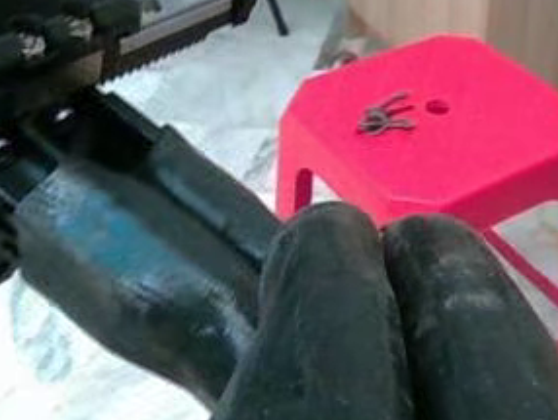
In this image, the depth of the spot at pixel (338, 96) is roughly 33.1 inches.
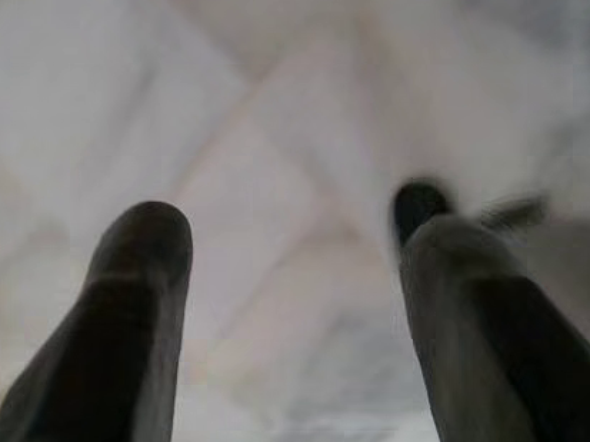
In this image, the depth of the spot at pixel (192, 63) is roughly 26.4 inches.
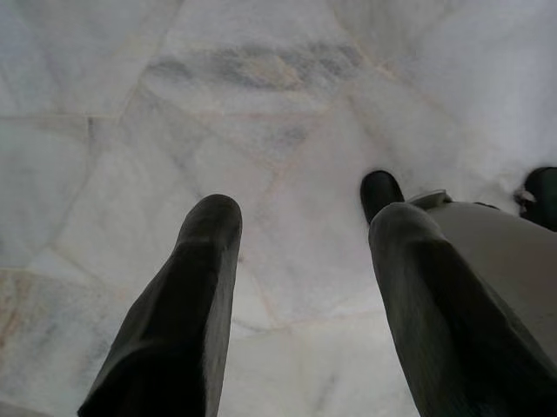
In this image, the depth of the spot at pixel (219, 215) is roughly 3.7 inches.
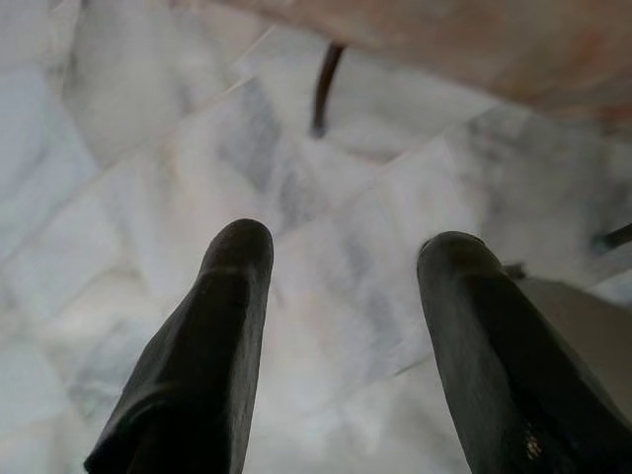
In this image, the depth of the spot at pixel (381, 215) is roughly 25.5 inches.
